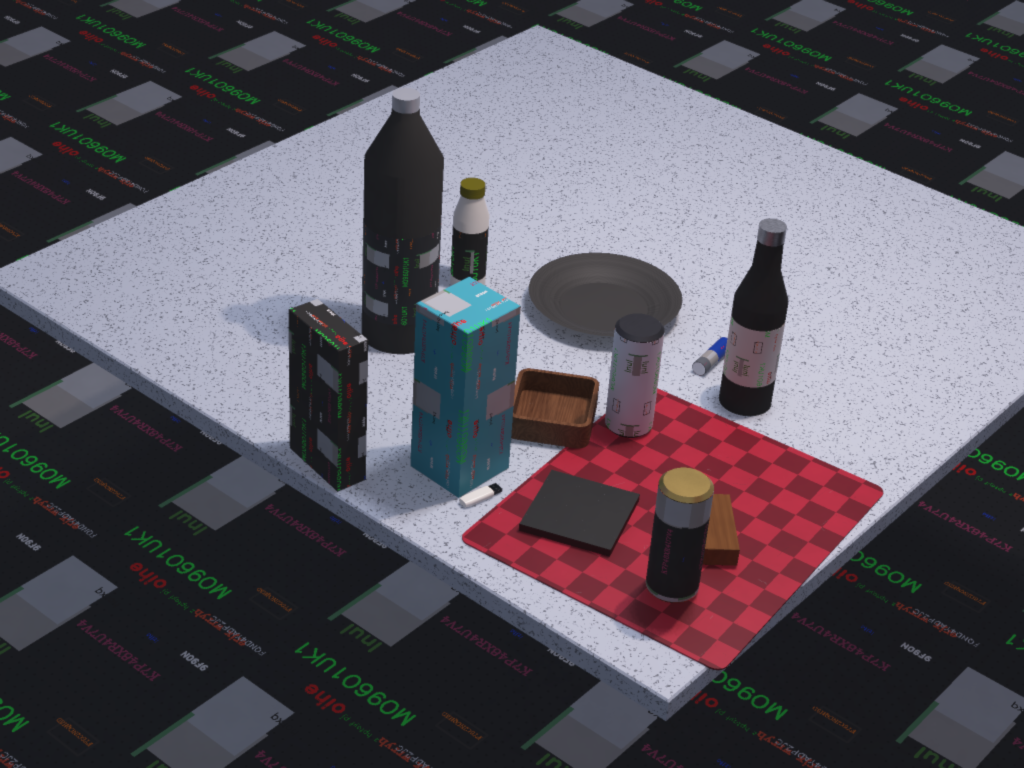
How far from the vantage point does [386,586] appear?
3006 millimetres

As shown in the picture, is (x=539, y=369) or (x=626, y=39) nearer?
(x=539, y=369)

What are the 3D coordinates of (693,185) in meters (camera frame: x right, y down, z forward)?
(0.244, -0.267, 2.571)

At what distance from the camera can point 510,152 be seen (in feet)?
8.58

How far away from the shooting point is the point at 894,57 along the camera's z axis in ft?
15.41

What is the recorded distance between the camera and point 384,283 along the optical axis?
215.3cm

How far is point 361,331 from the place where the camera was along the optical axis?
223.6cm

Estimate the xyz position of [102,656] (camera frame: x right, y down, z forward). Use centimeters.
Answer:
(-60.9, 40.5, 284.2)

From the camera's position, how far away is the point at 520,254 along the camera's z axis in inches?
94.50

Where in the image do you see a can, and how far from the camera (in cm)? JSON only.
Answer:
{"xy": [634, 375], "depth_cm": 204.4}

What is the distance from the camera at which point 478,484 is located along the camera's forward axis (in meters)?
2.01

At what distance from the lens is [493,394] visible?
1.96 metres

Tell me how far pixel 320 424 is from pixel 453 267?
1.334ft

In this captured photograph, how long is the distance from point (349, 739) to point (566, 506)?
896 mm

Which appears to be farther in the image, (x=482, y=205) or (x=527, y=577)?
(x=482, y=205)

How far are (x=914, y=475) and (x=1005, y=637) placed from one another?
3.356 ft

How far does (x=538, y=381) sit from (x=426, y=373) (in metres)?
0.23

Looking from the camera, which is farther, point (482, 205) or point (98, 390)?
point (98, 390)
